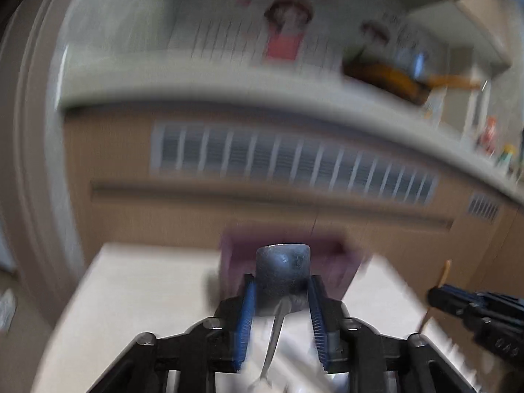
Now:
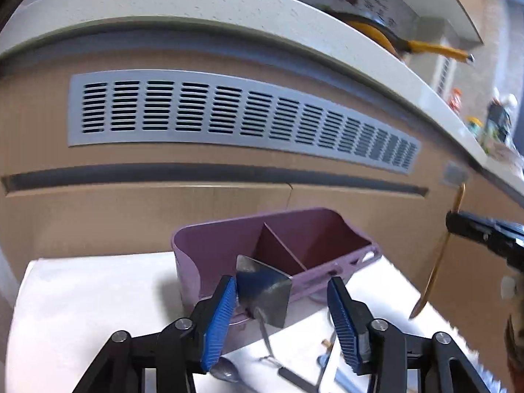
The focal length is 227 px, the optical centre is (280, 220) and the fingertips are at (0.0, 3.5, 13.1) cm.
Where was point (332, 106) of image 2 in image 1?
[345, 153]
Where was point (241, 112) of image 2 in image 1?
[273, 158]
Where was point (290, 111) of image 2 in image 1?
[312, 157]
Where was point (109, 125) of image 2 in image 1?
[181, 157]
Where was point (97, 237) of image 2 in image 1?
[163, 236]
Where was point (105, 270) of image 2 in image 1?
[166, 261]
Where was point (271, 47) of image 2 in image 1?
[298, 116]
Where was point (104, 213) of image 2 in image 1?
[172, 218]
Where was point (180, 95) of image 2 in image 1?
[231, 141]
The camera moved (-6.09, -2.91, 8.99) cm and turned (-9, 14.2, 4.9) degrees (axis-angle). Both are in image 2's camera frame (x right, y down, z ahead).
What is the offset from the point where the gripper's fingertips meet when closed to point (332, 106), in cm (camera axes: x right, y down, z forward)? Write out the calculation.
In image 1: (345, 153)
Lens distortion: significant, but it mostly cancels in the depth
Without the rotation = (345, 153) rotated by (9, -14.2, -4.9) degrees = (282, 112)
Disparity in x = 282 - 332 = -50 px
Pixels from centre = 282 - 280 = 2 px
Depth = (focal length × move right - pixels from centre × move ahead) / disparity = (227 × (-6.09) - 2 × 8.99) / (-50) = (-1382.43 - 17.98) / (-50) = -1400.41 / (-50) = 28.0 cm
Right of the camera ≈ 7.2 cm
Down from the camera ≈ -15.7 cm
Offset = (right, down, depth) - fingertips = (7.2, -15.7, 28.0) - (0.0, 3.5, 13.1) = (7.2, -19.2, 14.9) cm
Between the fingers? no
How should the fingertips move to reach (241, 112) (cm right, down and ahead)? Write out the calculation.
In image 1: (273, 158)
Lens distortion: too large to triangulate
Depth by eye ≈ 23.2 cm
Right of the camera ≈ -4.4 cm
Down from the camera ≈ -12.1 cm
Offset = (right, down, depth) - fingertips = (-4.4, -12.1, 23.2) - (0.0, 3.5, 13.1) = (-4.4, -15.6, 10.1) cm
Between the fingers? no
